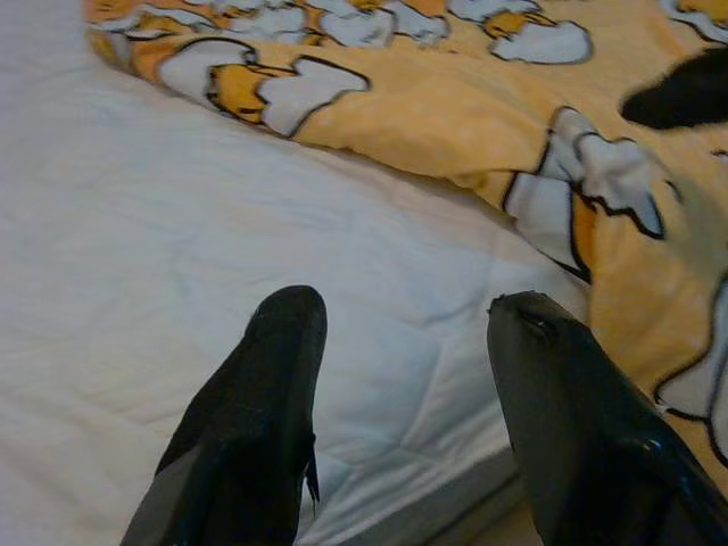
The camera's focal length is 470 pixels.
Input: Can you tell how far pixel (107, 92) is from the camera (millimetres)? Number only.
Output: 543
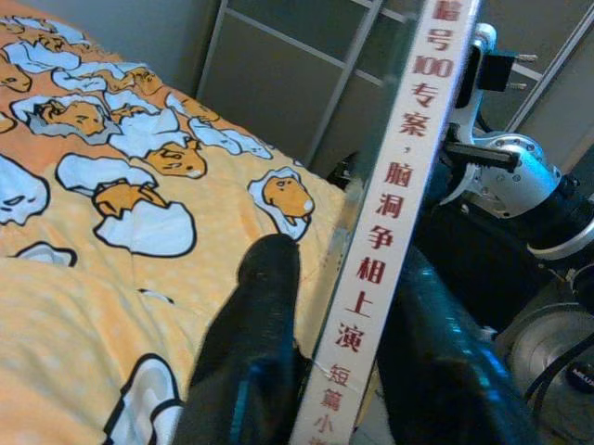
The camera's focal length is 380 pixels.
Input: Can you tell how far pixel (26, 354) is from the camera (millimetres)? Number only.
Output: 265
